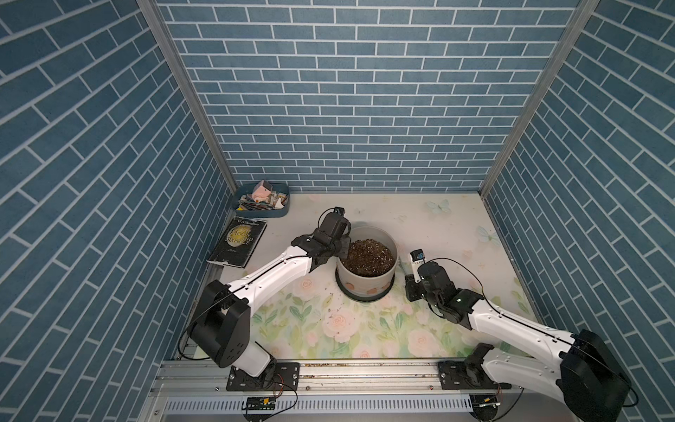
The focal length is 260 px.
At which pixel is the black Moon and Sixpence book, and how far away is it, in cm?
(236, 245), 102.5 cm
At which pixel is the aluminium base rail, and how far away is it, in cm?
(325, 392), 73.1 cm
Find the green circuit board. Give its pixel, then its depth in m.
(254, 403), 0.733 m
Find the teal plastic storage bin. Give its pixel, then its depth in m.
(278, 205), 1.114 m
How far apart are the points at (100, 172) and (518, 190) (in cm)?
130.3
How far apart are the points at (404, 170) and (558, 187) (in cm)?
55.6
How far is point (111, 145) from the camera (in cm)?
60.8
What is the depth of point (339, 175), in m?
1.191
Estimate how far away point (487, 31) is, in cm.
76.4
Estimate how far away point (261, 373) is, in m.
0.633
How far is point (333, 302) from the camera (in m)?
0.898
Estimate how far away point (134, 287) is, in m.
0.670
